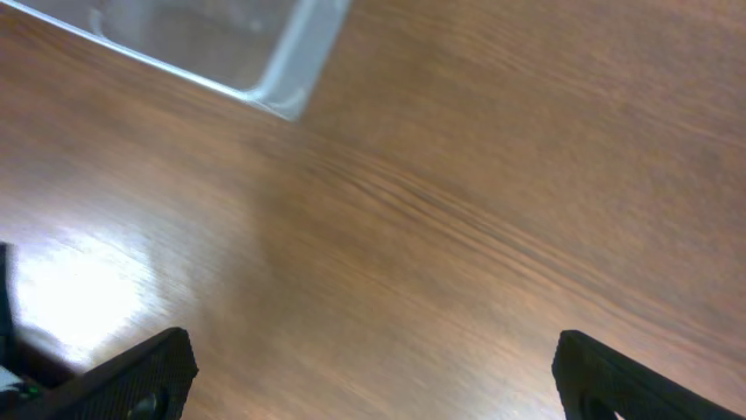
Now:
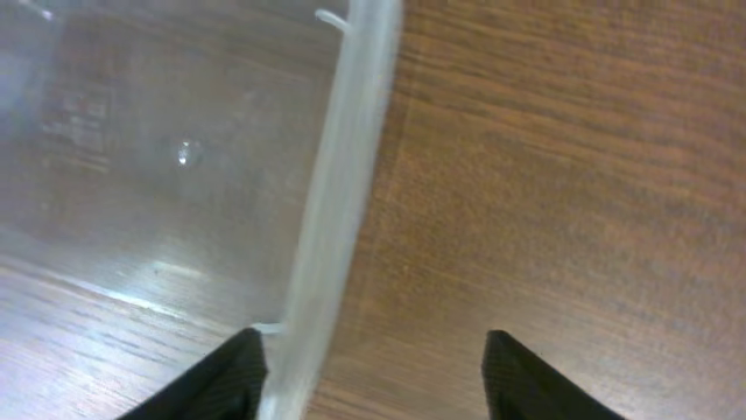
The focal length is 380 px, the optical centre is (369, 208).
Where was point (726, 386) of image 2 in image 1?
[479, 136]
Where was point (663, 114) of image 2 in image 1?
[463, 26]
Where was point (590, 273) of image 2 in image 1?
[430, 87]
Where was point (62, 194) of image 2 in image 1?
[202, 43]
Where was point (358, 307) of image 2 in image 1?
[331, 99]
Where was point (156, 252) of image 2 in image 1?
[243, 71]
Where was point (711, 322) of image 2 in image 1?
[475, 109]
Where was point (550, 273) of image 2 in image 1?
[414, 87]
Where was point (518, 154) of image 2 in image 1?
[406, 38]
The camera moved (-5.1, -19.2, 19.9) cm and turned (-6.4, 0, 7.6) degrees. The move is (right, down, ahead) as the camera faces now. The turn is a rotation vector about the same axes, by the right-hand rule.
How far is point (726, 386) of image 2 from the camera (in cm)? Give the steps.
In image 1: (479, 136)
Lens distortion: small
Without the rotation = (479, 136) rotated by (6.4, 0, -7.6) degrees = (469, 76)
Parallax in y = 76 - 386 = -310 px
Pixels from centre = 76 - 208 = -132 px
Depth = (focal length * move down - pixels from centre * move ahead) / parallax = (380 * (-19.2) - (-132) * 19.9) / (-310) = (-7296 - (-2626.8)) / (-310) = -4669.2 / (-310) = 15.1 cm
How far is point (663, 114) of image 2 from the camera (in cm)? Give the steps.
In image 1: (463, 26)
Lens distortion: small
Without the rotation = (463, 26) rotated by (6.4, 0, -7.6) degrees = (440, -41)
Parallax in x = 440 - 663 = -223 px
Pixels from centre = 440 - 369 = 71 px
Depth = (focal length * move right - pixels from centre * move ahead) / parallax = (380 * (-5.1) - 71 * 19.9) / (-223) = (-1938 - 1412.9) / (-223) = -3350.9 / (-223) = 15.0 cm
